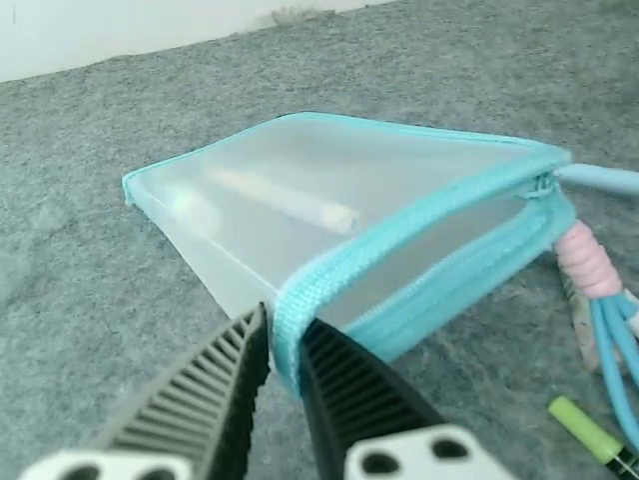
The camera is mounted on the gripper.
the spot at 26,57 distance from viewpoint: 16.0 inches
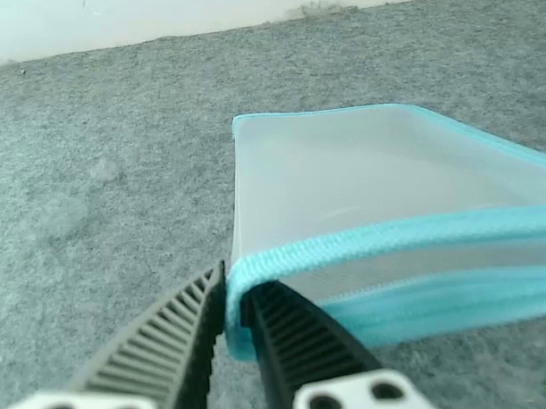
the spot at 331,71 distance from viewpoint: 13.8 inches
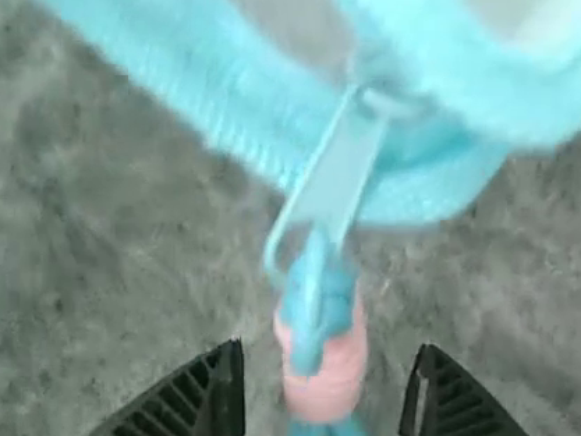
the spot at 53,178 distance from viewpoint: 6.5 inches
